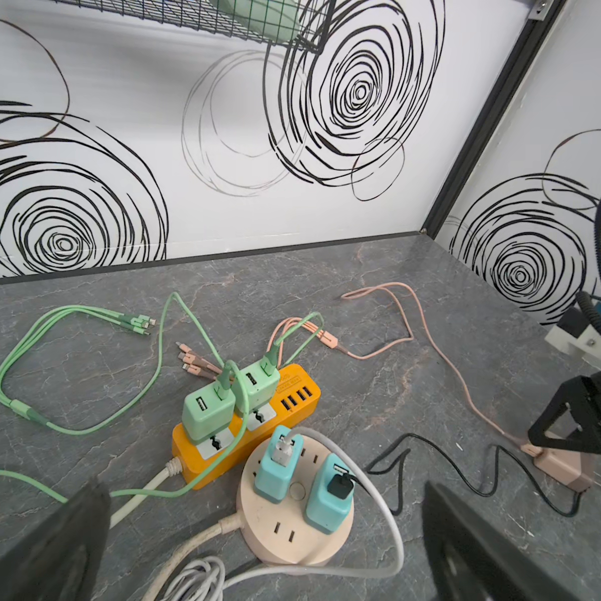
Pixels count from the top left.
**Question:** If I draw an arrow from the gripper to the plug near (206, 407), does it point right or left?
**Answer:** Left

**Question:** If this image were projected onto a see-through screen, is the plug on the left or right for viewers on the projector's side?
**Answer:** Left

